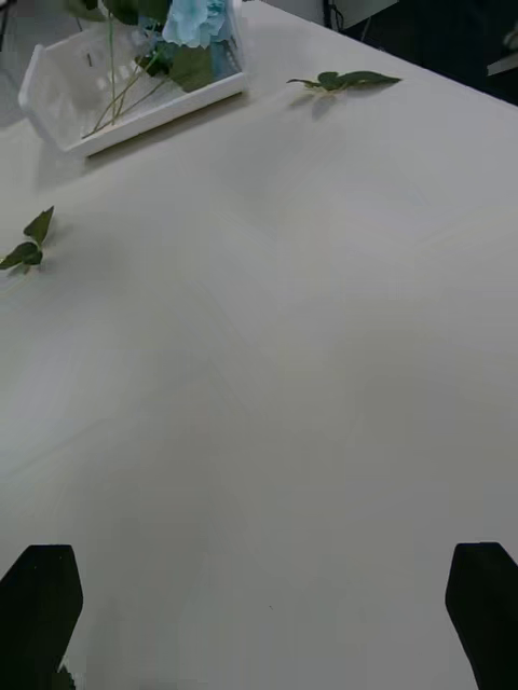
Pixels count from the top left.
Operator: Which object lies further away from the lens, the blue flowers at (202, 18) or the point at (192, 208)?
[1] the blue flowers at (202, 18)
[2] the point at (192, 208)
Robot: 1
Operator: I need to know which is nearer the camera, the point at (367, 56) or the point at (242, 408).
[1] the point at (367, 56)
[2] the point at (242, 408)
Robot: 2
Operator: Kindly provide the distance between the blue flowers at (202, 18) and the point at (151, 440).
[1] 4109 mm
[2] 646 mm
[3] 1197 mm
[4] 2218 mm
Robot: 2
Operator: Which one's nearer, the point at (294, 560) or the point at (151, 440)?
[1] the point at (294, 560)
[2] the point at (151, 440)
Robot: 1
Operator: I'm trying to figure out if the point at (106, 234) or the point at (324, 221) is closer to the camera. Which?
[1] the point at (106, 234)
[2] the point at (324, 221)
Robot: 2
Operator: Measure how far the point at (242, 408) and the point at (294, 560) are from each other.
[1] 270 mm
[2] 60 mm
[3] 127 mm
[4] 28 mm
Robot: 3
Operator: Say how far the point at (324, 221) is from the point at (106, 234).
[1] 603 mm
[2] 301 mm
[3] 150 mm
Robot: 2
